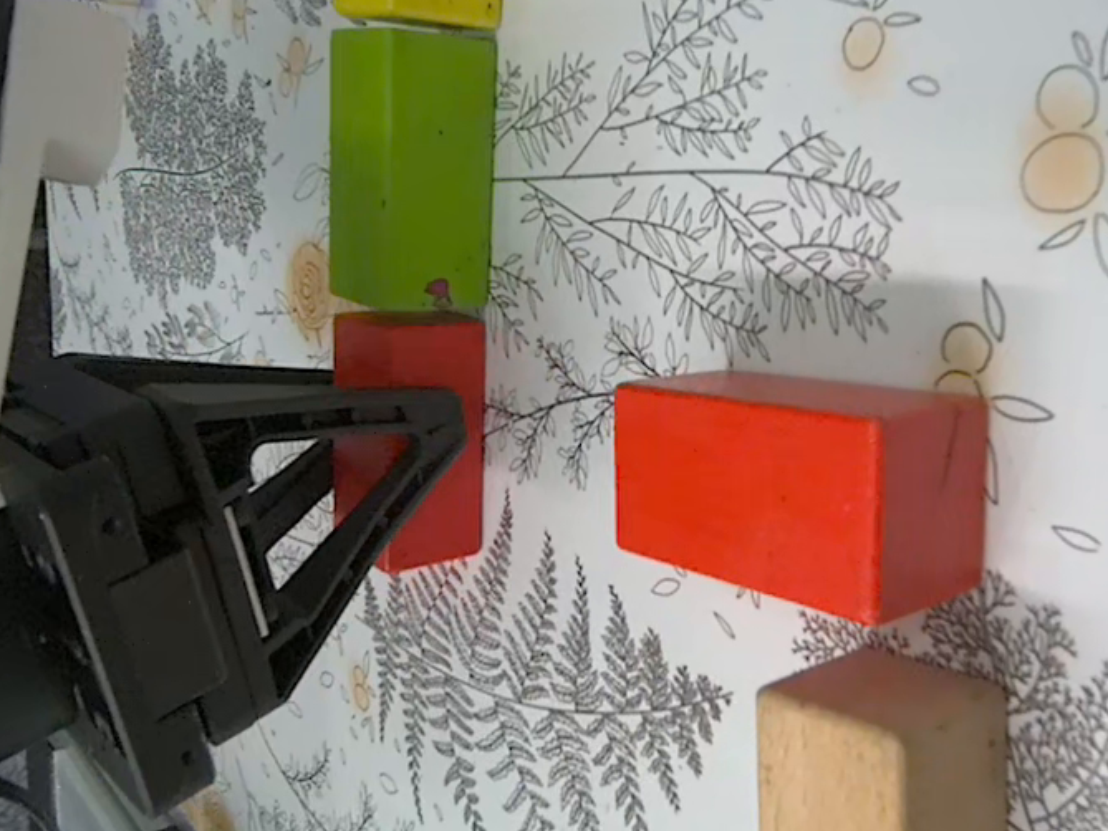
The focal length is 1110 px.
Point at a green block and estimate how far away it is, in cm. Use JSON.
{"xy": [413, 85], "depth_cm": 25.6}
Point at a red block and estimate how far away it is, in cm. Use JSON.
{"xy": [789, 485], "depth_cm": 17.2}
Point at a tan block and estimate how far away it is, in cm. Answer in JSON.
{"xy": [876, 725], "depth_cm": 16.6}
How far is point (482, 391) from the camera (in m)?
0.280
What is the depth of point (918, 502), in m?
0.167
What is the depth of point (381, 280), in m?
0.261
